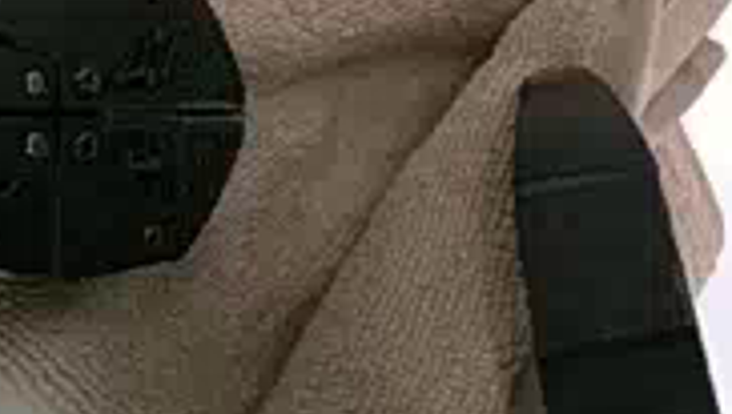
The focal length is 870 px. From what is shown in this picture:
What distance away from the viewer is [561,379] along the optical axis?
0.168 metres

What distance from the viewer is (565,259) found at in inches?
7.01

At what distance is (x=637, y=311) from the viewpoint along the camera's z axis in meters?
0.171

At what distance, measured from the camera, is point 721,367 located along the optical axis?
1.562ft
